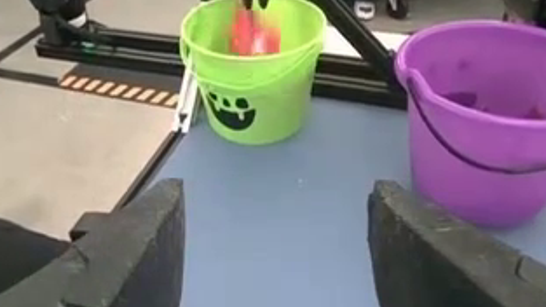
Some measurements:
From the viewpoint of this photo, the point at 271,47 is 24.2 inches away.
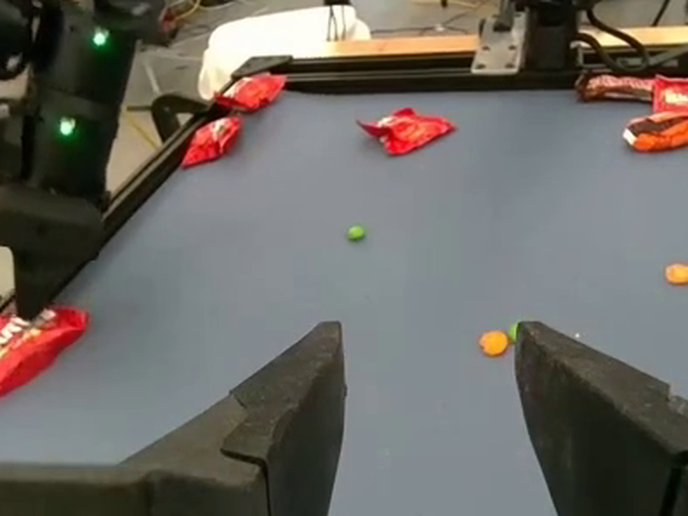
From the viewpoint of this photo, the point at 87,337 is 16.1 inches away.
